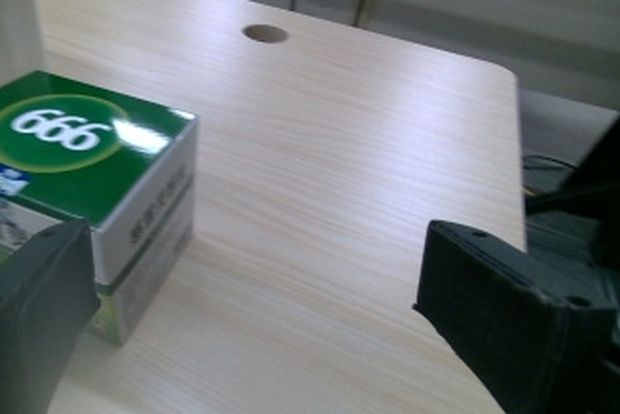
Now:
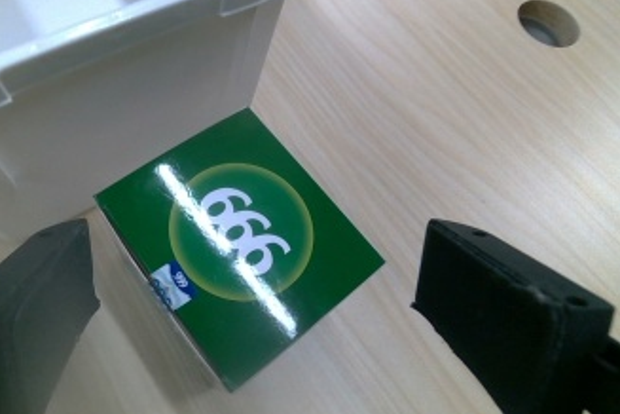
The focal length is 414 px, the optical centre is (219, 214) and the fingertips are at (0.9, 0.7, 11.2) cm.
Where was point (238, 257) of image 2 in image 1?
[63, 144]
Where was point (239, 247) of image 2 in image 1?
[62, 138]
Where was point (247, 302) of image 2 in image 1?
[88, 166]
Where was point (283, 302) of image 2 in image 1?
[124, 156]
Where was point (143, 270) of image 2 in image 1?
out of view
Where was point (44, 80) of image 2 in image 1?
out of view
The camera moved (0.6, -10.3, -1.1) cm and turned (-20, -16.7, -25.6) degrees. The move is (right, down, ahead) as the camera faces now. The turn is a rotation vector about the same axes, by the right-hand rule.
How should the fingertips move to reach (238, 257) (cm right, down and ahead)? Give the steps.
Match in image 1: (63, 144)
Lens distortion: small
Corrected for the turn = (63, 144) rotated by (20, 16.7, 25.6) degrees = (258, -51)
Shift in y = -51 − 257 = -308 px
Pixels from centre = -51 − 214 = -265 px
Depth = (focal length × move down − pixels from centre × move ahead) ÷ shift = (414 × (-10.3) − (-265) × (-1.1)) ÷ (-308) = (-4264.2 − 291.5) ÷ (-308) = -4555.7 ÷ (-308) = 14.8 cm
Right of the camera = (x − centre x) × depth ÷ focal length = (238 − 219) × 14.8 ÷ 414 = 0.7 cm
Down from the camera = (y − centre y) × depth ÷ focal length = (257 − 214) × 14.8 ÷ 414 = 1.5 cm
Offset = (right, down, depth) − fingertips = (0.7, 1.5, 14.8) − (0.9, 0.7, 11.2) = (-0.2, 0.8, 3.6) cm
Between the fingers? no
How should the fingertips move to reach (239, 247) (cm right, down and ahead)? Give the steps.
Match in image 1: (62, 138)
Lens distortion: small
Corrected for the turn = (62, 138) rotated by (20, 16.7, 25.6) degrees = (259, -59)
Shift in y = -59 − 247 = -306 px
Pixels from centre = -59 − 214 = -273 px
Depth = (focal length × move down − pixels from centre × move ahead) ÷ shift = (414 × (-10.3) − (-273) × (-1.1)) ÷ (-306) = (-4264.2 − 300.3) ÷ (-306) = -4564.5 ÷ (-306) = 14.9 cm
Right of the camera = (x − centre x) × depth ÷ focal length = (239 − 219) × 14.9 ÷ 414 = 0.7 cm
Down from the camera = (y − centre y) × depth ÷ focal length = (247 − 214) × 14.9 ÷ 414 = 1.2 cm
Offset = (right, down, depth) − fingertips = (0.7, 1.2, 14.9) − (0.9, 0.7, 11.2) = (-0.2, 0.5, 3.7) cm
Between the fingers? no
